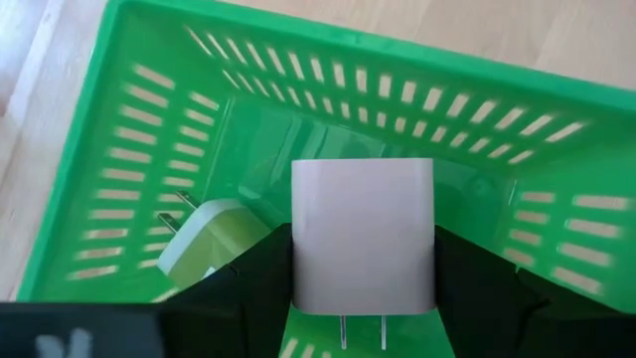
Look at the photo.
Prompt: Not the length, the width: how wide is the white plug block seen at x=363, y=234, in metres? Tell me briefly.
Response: Width-wise, the white plug block seen at x=363, y=234 comes in at 0.039m.

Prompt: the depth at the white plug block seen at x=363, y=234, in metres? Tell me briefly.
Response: The range from the camera to the white plug block seen at x=363, y=234 is 0.087m.

